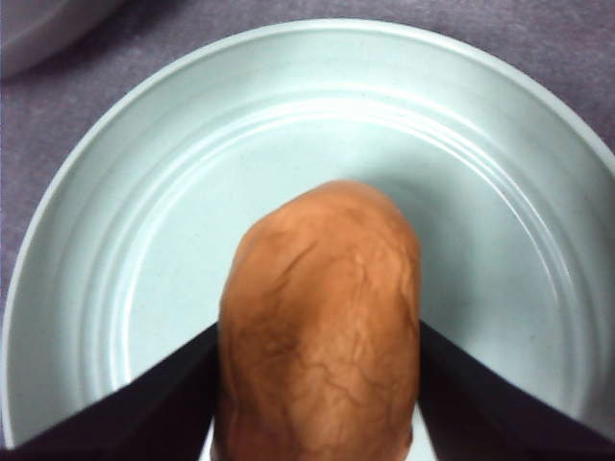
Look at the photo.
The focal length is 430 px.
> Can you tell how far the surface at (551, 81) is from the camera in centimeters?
Relative to the camera, the surface at (551, 81) sits at a depth of 14.3 cm.
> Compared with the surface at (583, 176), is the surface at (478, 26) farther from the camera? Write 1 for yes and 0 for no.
1
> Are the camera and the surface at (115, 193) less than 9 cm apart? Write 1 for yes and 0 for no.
0
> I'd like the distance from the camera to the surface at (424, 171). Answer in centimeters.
In camera coordinates, the surface at (424, 171) has a depth of 14.3 cm.
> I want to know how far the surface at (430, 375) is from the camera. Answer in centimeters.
The depth of the surface at (430, 375) is 10.4 cm.
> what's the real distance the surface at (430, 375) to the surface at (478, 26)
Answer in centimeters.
The 3D distance between the surface at (430, 375) and the surface at (478, 26) comes to 11.8 cm.
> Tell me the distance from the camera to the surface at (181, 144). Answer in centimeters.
The surface at (181, 144) sits 15.5 cm from the camera.
